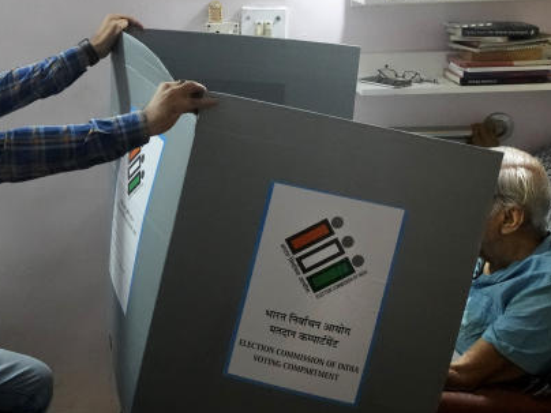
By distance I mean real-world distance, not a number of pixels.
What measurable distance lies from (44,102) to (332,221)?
1.30 metres

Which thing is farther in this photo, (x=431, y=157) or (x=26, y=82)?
(x=26, y=82)

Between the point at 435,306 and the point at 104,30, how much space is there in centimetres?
97

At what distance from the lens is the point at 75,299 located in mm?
2806

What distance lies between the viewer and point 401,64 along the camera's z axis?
2738 millimetres

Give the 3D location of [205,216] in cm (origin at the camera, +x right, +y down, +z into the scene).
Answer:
(-11, 2, 158)

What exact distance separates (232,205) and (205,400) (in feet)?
1.20

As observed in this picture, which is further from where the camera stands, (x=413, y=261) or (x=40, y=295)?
(x=40, y=295)

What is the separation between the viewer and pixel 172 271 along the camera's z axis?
5.27 feet

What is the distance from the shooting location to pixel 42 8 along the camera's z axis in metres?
2.61

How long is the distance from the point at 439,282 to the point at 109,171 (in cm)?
100

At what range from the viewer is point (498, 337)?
203 centimetres

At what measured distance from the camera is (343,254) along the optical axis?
1626 millimetres

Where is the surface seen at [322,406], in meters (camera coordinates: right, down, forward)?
(0.08, 0.35, 1.72)

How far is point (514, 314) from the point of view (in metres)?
2.03

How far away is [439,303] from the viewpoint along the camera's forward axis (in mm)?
1667

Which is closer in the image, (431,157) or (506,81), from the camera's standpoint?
(431,157)

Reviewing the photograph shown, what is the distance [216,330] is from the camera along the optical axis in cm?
166

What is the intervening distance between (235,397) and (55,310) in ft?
4.04

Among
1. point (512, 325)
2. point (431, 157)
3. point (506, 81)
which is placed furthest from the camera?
point (506, 81)

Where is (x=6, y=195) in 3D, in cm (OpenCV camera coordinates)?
(-74, -3, 272)

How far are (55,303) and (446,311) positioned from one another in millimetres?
1459

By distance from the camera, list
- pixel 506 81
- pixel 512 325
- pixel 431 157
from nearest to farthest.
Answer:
pixel 431 157, pixel 512 325, pixel 506 81
